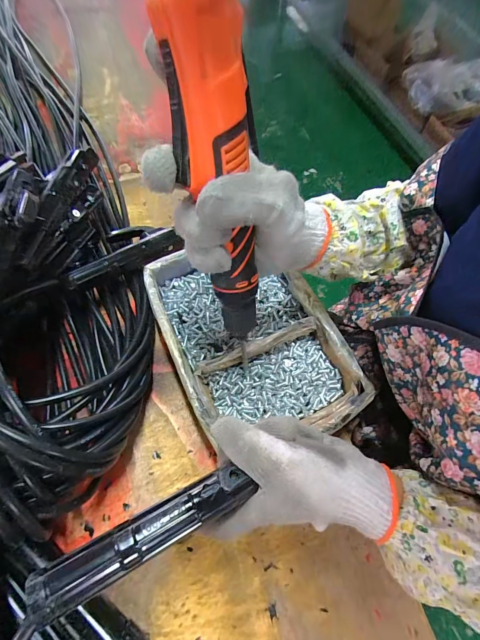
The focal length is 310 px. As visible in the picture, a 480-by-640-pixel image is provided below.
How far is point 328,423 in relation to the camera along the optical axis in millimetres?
288

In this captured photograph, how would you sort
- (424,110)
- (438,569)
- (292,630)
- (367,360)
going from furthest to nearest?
(424,110) → (367,360) → (292,630) → (438,569)

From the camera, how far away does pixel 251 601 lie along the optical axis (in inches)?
10.42

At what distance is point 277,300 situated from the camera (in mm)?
392

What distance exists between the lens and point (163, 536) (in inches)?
7.65

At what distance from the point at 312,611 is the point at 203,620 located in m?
0.10

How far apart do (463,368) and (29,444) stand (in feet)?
0.99

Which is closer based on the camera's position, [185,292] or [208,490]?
[208,490]

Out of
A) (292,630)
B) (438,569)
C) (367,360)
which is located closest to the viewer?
(438,569)

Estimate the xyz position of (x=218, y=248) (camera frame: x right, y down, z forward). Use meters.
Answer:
(-0.014, -0.047, 0.218)

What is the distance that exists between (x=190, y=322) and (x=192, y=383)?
8.7 cm

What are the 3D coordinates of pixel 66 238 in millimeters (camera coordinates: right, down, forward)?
(-210, -96, 394)

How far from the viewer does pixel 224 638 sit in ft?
0.83

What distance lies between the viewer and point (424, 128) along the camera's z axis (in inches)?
61.65

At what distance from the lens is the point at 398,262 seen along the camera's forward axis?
0.33 meters

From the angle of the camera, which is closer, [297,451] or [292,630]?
[297,451]

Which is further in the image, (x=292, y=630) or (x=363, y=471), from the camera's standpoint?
(x=292, y=630)

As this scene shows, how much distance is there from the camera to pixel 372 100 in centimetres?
186.6

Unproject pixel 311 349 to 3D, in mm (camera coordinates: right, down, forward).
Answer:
(85, 38, 357)

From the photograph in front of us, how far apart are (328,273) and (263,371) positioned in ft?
0.42

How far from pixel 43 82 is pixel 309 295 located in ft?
1.97

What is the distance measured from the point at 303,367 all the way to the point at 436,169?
228 mm

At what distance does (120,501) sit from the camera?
30.5cm
